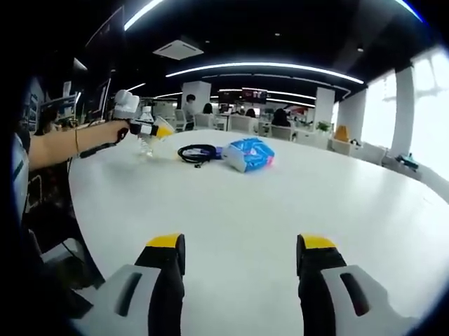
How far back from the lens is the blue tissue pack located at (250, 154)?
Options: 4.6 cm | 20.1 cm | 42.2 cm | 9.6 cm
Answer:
42.2 cm
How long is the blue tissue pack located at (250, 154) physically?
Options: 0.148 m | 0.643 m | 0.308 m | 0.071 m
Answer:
0.148 m
